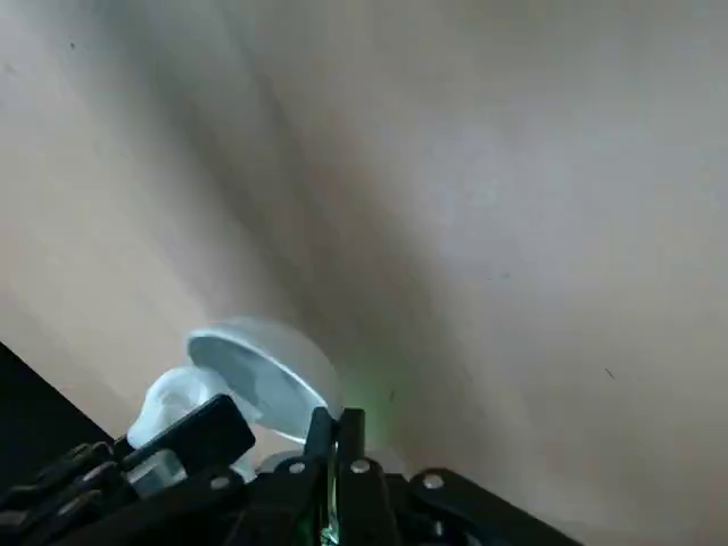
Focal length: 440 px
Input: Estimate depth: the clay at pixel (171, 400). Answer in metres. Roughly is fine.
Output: 0.19
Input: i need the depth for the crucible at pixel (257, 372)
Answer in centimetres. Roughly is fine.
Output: 18
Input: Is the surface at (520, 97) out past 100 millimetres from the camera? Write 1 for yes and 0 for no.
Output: 1
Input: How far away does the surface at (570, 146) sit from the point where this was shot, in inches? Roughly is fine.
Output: 9
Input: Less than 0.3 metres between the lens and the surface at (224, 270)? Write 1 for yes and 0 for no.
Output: 0
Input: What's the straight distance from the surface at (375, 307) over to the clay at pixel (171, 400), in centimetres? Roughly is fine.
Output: 19
